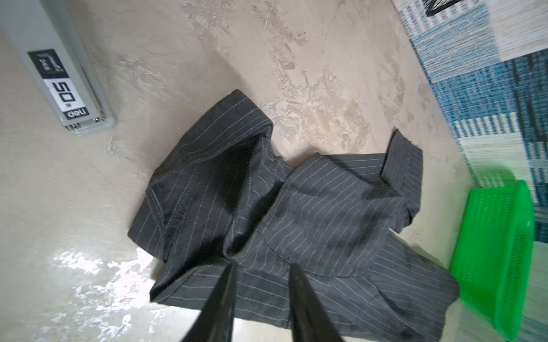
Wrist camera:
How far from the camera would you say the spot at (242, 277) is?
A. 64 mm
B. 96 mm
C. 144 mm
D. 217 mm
D
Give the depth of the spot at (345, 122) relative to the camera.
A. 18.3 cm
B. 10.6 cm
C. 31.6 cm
C
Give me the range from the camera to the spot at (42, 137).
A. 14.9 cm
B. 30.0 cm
A
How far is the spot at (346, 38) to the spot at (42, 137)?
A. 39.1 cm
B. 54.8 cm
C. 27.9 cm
A
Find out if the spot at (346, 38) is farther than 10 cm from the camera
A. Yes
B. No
A
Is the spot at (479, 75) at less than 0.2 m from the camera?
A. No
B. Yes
A
